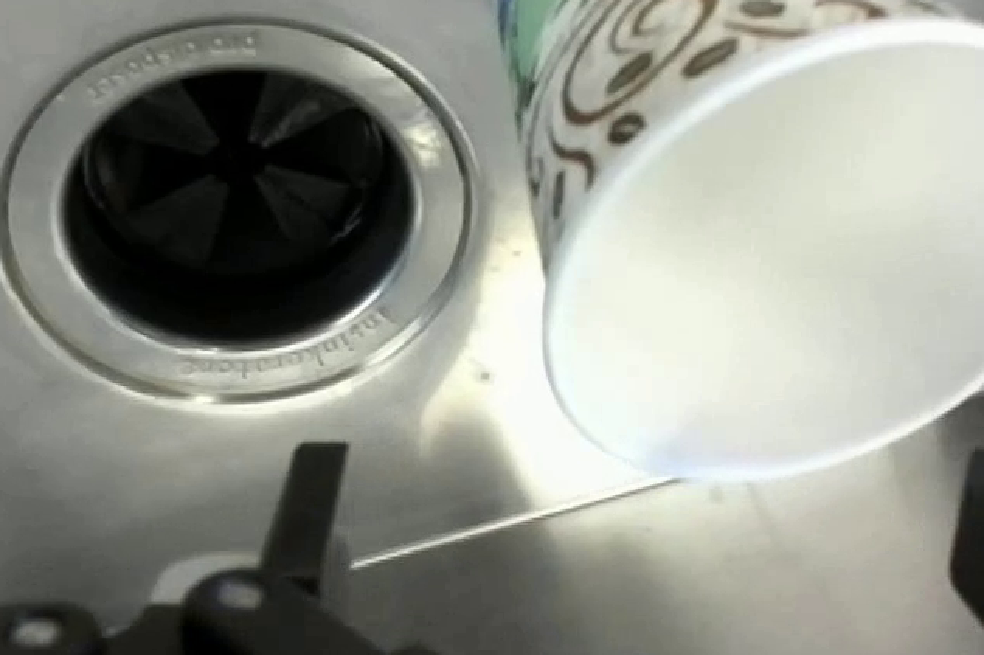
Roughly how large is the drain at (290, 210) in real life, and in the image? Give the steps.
Physical span ~ 11.6 cm
Edges: (0, 210), (471, 210)
Span in pixels = 471 - 0 = 471 px
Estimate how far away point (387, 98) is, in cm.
27.1
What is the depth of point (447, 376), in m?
0.342
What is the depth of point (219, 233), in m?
0.322
